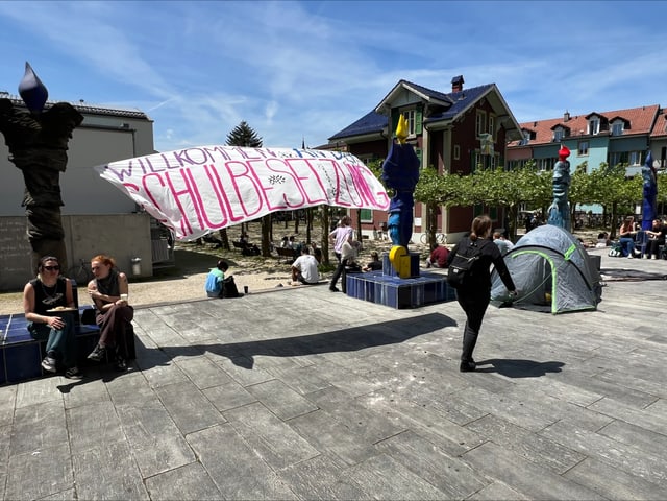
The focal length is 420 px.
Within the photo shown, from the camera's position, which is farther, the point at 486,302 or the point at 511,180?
the point at 511,180

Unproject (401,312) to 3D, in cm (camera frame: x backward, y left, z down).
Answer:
(-832, -135, 123)

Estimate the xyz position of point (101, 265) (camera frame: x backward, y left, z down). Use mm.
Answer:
(-5438, 3003, 196)

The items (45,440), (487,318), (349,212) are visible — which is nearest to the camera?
(45,440)

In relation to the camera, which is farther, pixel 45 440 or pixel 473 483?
pixel 45 440

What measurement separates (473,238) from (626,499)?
2.96m

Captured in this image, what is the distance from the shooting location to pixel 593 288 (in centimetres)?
874

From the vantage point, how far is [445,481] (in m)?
3.15

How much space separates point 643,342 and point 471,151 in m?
23.0

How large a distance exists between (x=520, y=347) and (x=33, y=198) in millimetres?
6963

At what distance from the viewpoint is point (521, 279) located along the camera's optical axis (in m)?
8.72

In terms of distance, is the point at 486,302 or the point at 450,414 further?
the point at 486,302

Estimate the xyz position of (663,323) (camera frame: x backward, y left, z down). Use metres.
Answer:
(-7.47, -5.87, 1.29)

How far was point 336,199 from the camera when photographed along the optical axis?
6.42 metres

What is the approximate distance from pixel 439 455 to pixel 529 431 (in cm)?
100

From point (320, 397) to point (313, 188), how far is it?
302 cm

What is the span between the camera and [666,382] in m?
4.91

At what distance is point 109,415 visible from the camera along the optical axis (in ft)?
13.8

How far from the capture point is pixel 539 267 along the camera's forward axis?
8703mm

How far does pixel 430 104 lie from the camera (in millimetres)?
25984

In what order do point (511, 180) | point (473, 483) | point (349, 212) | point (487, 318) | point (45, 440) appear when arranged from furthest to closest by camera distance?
1. point (349, 212)
2. point (511, 180)
3. point (487, 318)
4. point (45, 440)
5. point (473, 483)

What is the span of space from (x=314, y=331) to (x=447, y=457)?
3895 millimetres

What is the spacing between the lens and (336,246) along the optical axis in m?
11.3
